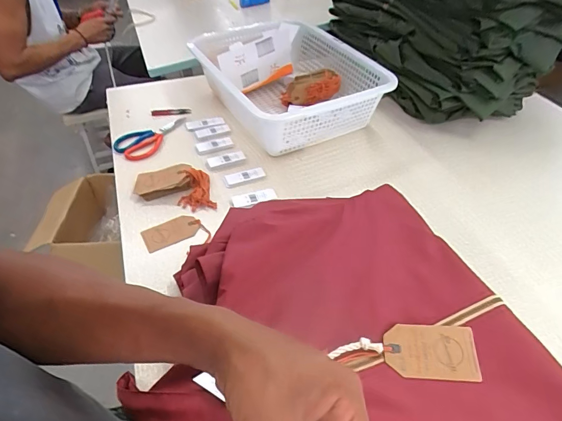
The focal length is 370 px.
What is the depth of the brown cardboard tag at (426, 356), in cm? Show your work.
Endpoints: (383, 351), (477, 355)
Physical span ≈ 10.5 cm
Span in pixels = sqrt((477 - 383)^2 + (355 - 351)^2) = 94 px
Depth = focal length * physical span / span in pixels = 370 * 10.5 / 94 = 41.3 cm
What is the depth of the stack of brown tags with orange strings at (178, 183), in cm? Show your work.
Endpoints: (134, 184), (216, 203)
Physical span ≈ 17.1 cm
Span in pixels = sqrt((216 - 134)^2 + (203 - 184)^2) = 84 px
Depth = focal length * physical span / span in pixels = 370 * 17.1 / 84 = 75.3 cm
